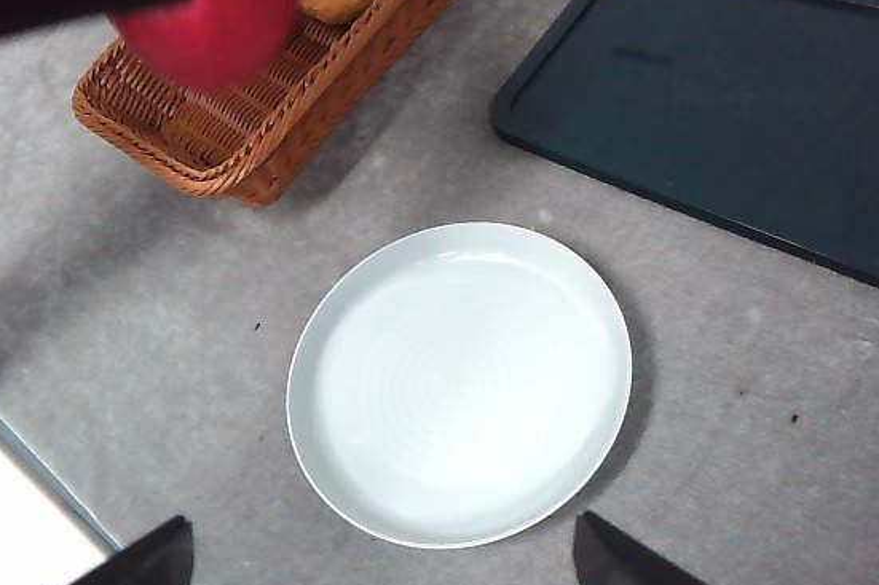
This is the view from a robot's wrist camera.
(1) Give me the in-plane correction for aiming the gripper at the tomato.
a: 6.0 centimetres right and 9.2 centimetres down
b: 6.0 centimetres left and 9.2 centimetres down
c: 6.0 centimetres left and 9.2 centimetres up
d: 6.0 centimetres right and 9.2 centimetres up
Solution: c: 6.0 centimetres left and 9.2 centimetres up
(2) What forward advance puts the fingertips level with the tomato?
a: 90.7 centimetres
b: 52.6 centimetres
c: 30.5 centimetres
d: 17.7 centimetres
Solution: d: 17.7 centimetres
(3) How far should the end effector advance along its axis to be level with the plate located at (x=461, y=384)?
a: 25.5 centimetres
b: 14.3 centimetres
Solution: a: 25.5 centimetres
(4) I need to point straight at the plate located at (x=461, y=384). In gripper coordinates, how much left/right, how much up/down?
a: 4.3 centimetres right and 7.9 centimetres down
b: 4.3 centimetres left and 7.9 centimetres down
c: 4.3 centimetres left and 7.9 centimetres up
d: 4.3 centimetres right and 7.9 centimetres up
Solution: a: 4.3 centimetres right and 7.9 centimetres down
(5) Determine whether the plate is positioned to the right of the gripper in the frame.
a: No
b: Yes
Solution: b: Yes
